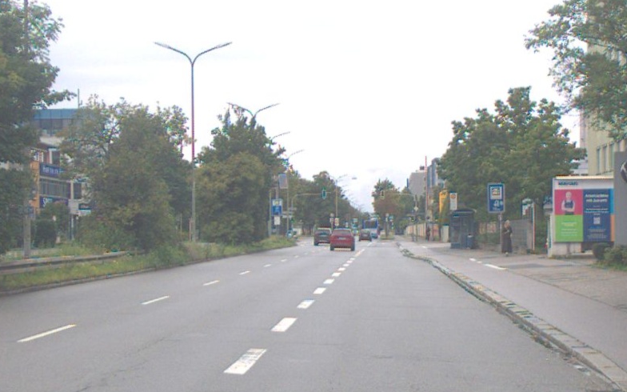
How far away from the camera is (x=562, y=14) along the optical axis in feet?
136

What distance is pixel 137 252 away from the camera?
46388 millimetres

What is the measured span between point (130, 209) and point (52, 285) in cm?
1339

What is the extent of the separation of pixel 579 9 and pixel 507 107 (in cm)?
3448

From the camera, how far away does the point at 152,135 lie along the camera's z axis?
46391mm

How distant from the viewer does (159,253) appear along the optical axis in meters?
48.3

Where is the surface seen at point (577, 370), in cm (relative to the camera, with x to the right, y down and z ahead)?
(309, 195, 1507)

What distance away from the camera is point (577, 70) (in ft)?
136

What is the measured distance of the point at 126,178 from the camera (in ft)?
149

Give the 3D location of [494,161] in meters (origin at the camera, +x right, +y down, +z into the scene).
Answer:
(9.56, -1.74, 68.08)

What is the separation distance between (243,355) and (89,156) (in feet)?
109

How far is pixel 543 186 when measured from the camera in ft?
212

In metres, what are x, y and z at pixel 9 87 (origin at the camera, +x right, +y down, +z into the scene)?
(-6.33, -2.15, 27.06)

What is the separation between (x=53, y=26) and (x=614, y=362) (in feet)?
52.4

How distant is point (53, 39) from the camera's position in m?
27.3

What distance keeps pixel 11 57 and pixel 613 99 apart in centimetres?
2018

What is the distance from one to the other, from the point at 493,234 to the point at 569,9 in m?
35.3

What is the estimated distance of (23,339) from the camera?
57.4 ft
